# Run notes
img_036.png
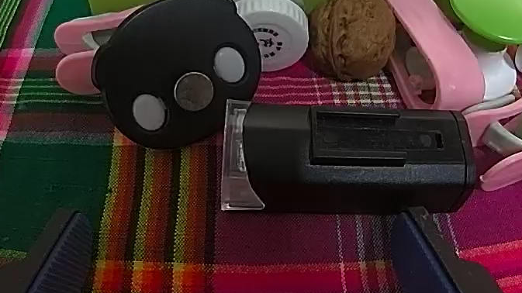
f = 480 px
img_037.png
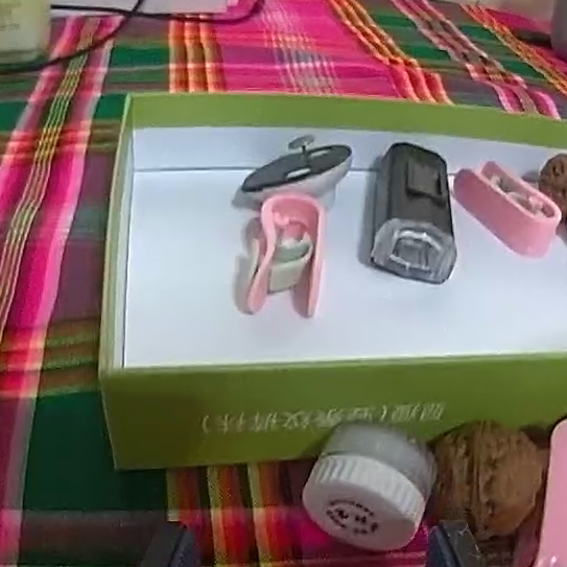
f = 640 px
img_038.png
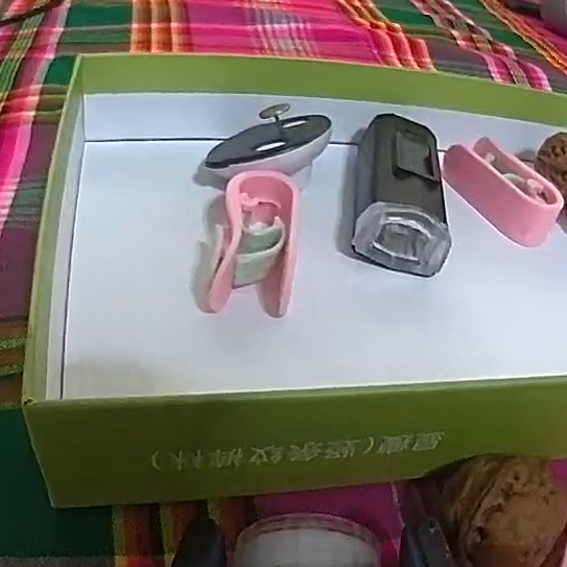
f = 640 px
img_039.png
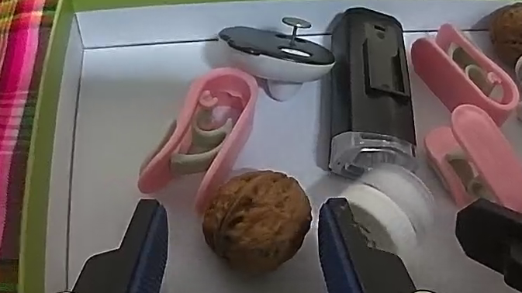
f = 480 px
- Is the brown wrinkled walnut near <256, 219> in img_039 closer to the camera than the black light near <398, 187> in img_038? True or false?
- true
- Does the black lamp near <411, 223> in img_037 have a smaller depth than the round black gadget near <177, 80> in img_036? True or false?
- false
